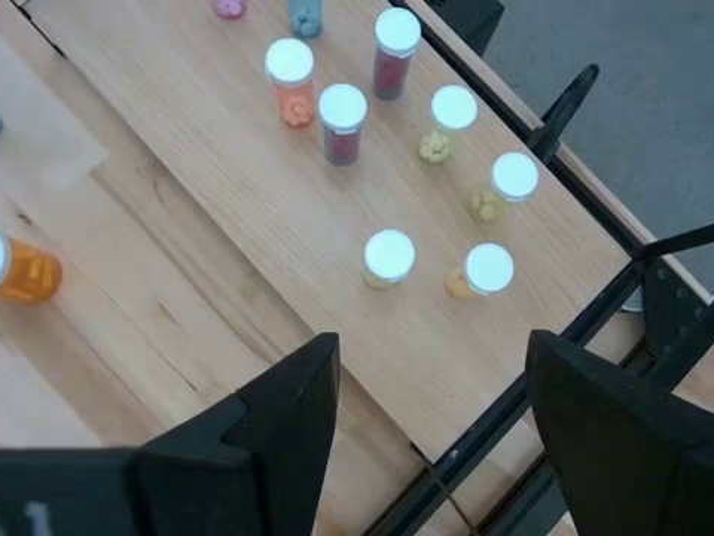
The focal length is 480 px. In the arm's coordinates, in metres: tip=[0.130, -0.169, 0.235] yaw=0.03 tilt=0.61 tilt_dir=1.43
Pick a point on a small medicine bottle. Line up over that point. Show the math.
Small medicine bottle: pixel (454, 101)
Spot straight below the gripper: (371, 377)
Gap right in the picture ~ 0.040 m
Gap up in the picture ~ 0.152 m
Picture right, in the arm's axes = (cos(yaw), sin(yaw)) = (cos(0.03), sin(0.03)) = (1.000, 0.030)
Picture up, in the arm's axes = (-sin(yaw), cos(yaw)) = (-0.030, 1.000)
Move = gap right * picture right + gap up * picture up = 0.040 * (1.000, 0.030) + 0.152 * (-0.030, 1.000) = (0.035, 0.153) m
Goal = tip + move = (0.130, -0.169) + (0.035, 0.153) = (0.165, -0.016) m
Length of the move = sqrt(0.035**2 + 0.153**2) = 0.157 m
Already lined up (within 0.02 m)? 0.157 >= 0.02, so no
